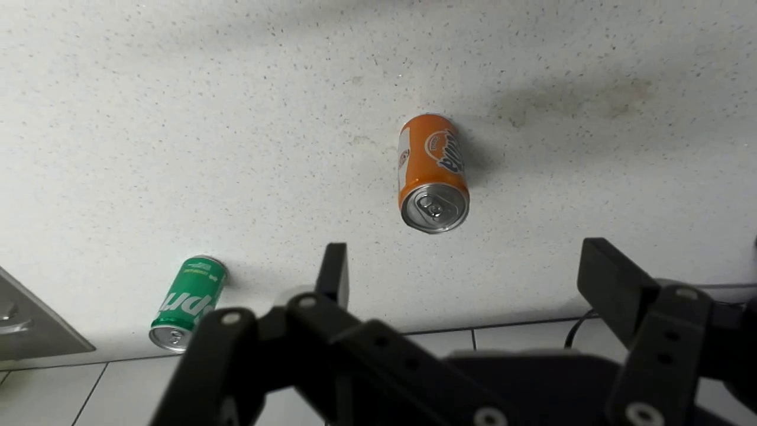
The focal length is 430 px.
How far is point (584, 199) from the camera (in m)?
0.448
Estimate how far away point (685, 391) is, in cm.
7.8
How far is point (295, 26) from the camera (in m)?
0.346
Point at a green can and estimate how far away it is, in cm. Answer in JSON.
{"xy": [196, 289], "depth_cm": 49.2}
